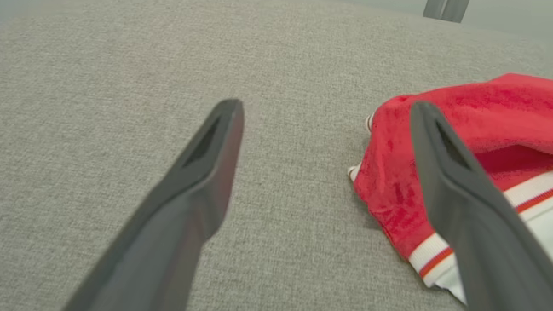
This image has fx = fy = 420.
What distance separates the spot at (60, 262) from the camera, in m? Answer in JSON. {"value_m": 0.201}
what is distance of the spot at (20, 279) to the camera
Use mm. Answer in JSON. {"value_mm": 195}
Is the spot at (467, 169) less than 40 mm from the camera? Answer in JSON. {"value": false}
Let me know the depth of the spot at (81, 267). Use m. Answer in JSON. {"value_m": 0.200}
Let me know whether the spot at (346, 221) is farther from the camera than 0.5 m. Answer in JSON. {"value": false}
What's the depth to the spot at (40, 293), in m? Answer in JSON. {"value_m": 0.192}
